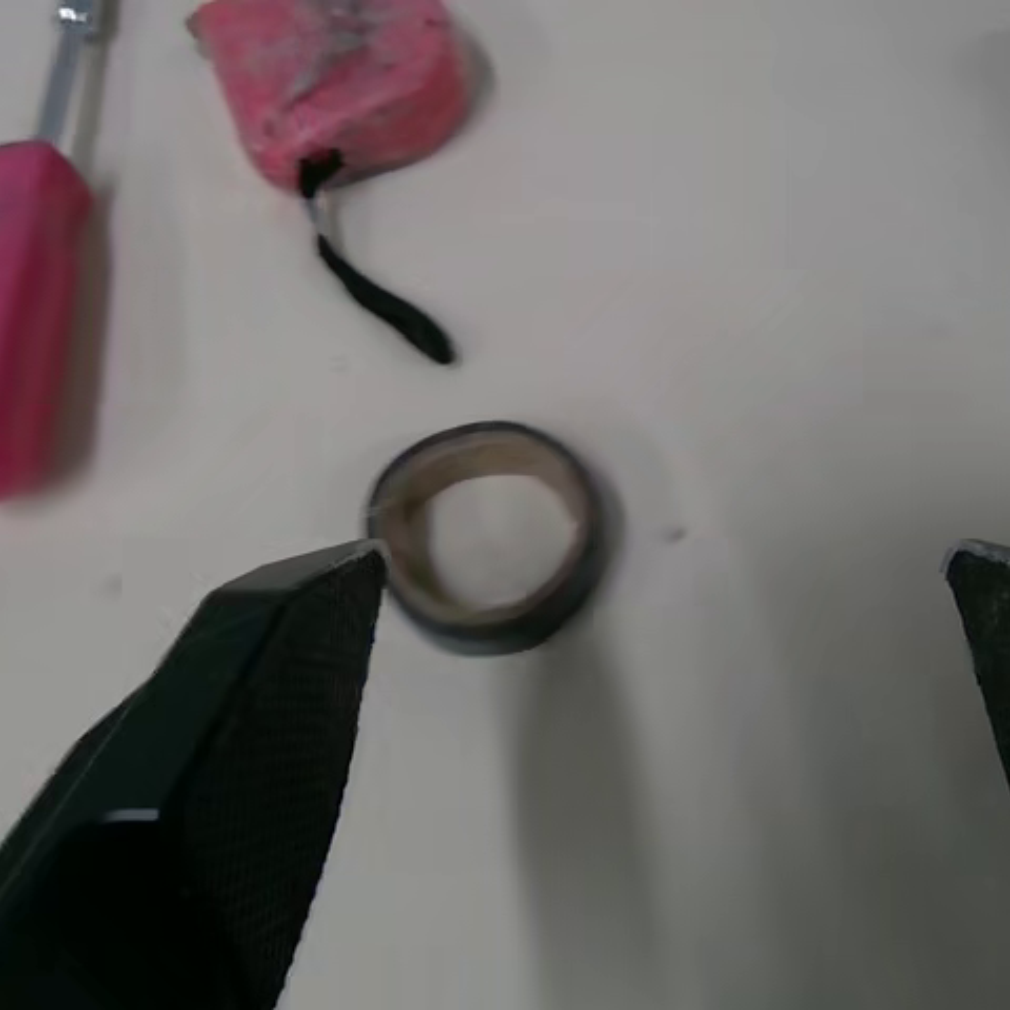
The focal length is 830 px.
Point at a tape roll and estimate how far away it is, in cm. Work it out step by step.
Location: (485, 539)
Edges: (452, 430), (535, 646)
Size in the image = sqrt((535 - 452)^2 + (646 - 430)^2) = 231 px
Actual size ≈ 4.4 cm
Distance from the camera = focal length * actual size / size in the image = 830 * 4.4 / 231 = 15.8 cm
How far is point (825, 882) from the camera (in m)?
0.12
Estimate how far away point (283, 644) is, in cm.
7.0
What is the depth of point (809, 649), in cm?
13.9
